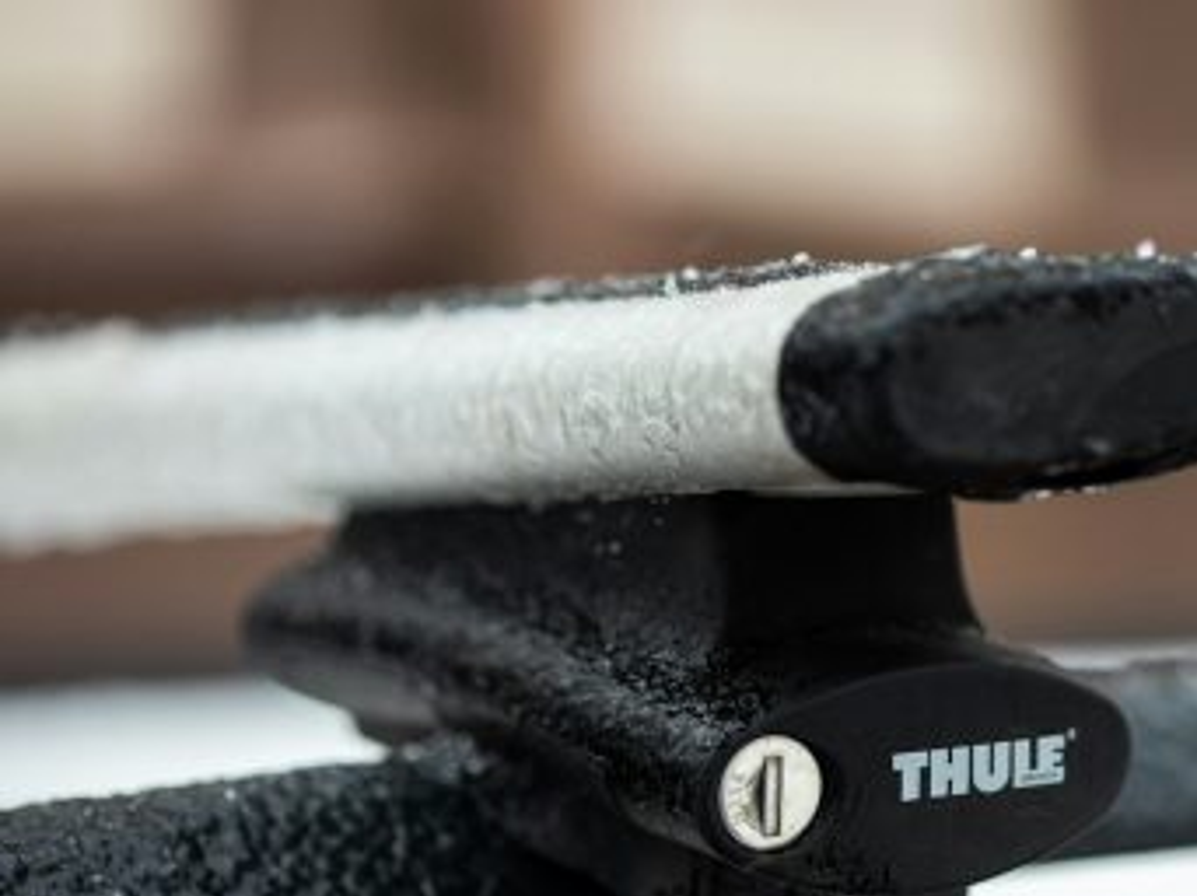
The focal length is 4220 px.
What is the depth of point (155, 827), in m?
0.75
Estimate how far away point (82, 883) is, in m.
0.73
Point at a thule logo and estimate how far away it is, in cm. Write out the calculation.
Pixel: (981, 768)
Opposite edges: (901, 778), (1065, 757)
Size in the image = √((1065 - 901)² + (778 - 757)²) = 165 px
Physical size ≈ 2.8 cm
Depth = focal length · physical size / size in the image = 4220 · 2.8 / 165 = 71.6 cm
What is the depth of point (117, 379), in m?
0.95
